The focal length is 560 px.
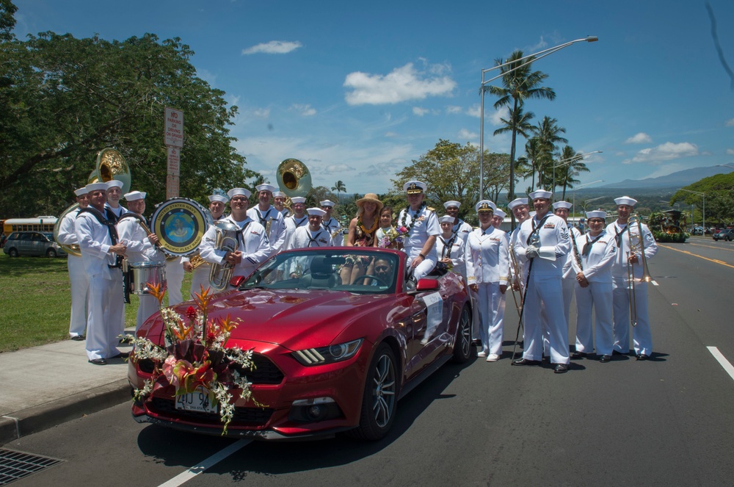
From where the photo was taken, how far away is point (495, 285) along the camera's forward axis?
7.25 meters

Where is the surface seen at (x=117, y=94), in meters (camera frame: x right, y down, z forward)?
(-10.57, -6.30, 23.48)

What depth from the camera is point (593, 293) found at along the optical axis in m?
7.37

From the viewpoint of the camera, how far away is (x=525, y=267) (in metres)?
7.01

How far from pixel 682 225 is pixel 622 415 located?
65551 mm

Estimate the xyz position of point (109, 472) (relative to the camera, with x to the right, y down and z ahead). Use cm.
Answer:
(-176, 157, 380)

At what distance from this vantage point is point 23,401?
4.85 m

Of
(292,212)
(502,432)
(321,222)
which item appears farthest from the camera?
(292,212)

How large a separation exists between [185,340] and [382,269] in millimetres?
2223

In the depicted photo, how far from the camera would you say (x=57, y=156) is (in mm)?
23922

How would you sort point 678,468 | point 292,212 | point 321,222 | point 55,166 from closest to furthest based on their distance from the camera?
1. point 678,468
2. point 321,222
3. point 292,212
4. point 55,166

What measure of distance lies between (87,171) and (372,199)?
19.9 metres

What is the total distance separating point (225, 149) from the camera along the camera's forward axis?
26.0 metres

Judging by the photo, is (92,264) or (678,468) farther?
(92,264)

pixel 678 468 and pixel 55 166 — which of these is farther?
pixel 55 166

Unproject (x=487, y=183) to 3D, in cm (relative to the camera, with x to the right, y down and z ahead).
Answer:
(1193, -595, 5491)

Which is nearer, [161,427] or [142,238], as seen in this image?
[161,427]

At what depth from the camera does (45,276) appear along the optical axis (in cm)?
1845

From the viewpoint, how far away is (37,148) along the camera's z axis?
22125 millimetres

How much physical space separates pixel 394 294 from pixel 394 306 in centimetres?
35

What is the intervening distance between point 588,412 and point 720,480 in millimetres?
1486

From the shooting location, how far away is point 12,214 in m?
71.7

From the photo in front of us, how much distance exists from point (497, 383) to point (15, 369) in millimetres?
5175
